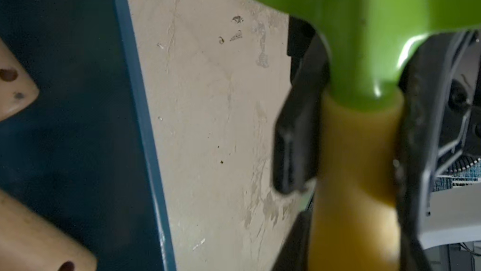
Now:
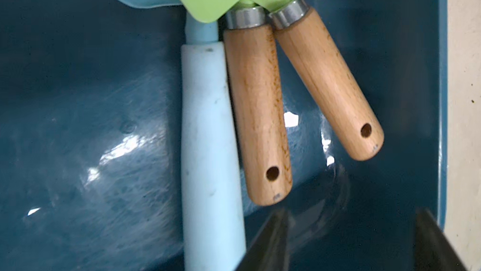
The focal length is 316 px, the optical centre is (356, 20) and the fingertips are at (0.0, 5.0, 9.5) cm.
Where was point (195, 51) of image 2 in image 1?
out of view
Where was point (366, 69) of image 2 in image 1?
[65, 194]
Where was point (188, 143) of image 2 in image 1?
out of view
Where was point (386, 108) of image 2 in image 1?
[98, 227]
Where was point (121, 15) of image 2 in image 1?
out of view
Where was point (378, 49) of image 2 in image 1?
[77, 166]
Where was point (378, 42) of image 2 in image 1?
[76, 158]
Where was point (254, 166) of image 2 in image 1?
out of view
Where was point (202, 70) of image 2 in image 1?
out of view
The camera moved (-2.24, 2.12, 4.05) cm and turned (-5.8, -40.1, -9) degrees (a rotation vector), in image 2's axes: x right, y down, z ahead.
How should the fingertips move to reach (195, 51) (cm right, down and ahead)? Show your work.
Same point in image 1: out of view, so can't triangulate
Estimated depth ≈ 13.5 cm
Right of the camera = (x − centre x) × depth / focal length = (195 − 356) × 13.5 / 316 = -6.9 cm
Down from the camera = (y − centre y) × depth / focal length = (51 − 20) × 13.5 / 316 = 1.3 cm
From the fingertips = (right, down, depth) − fingertips = (-6.9, 1.3, 13.5) − (0.0, 5.0, 9.5) = (-6.9, -3.7, 4.0) cm
Between the fingers? no
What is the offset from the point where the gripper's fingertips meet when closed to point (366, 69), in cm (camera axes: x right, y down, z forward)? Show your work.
Same point in image 1: (65, 194)
Lens distortion: small
Without the rotation = (65, 194) rotated by (5.8, 40.1, 9) degrees = (332, 95)
Shift in x = 332 − 366 = -34 px
Pixels from centre = 332 − 356 = -24 px
Depth = (focal length × move right − pixels from centre × move ahead) / shift = (316 × (-2.24) − (-24) × 4.05) / (-34) = (-707.84 − (-97.2)) / (-34) = -610.64 / (-34) = 18.0 cm
Right of the camera ≈ 0.6 cm
Down from the camera ≈ 2.6 cm
From the fingertips = (right, down, depth) − fingertips = (0.6, 2.6, 18.0) − (0.0, 5.0, 9.5) = (0.6, -2.4, 8.5) cm
Between the fingers? no
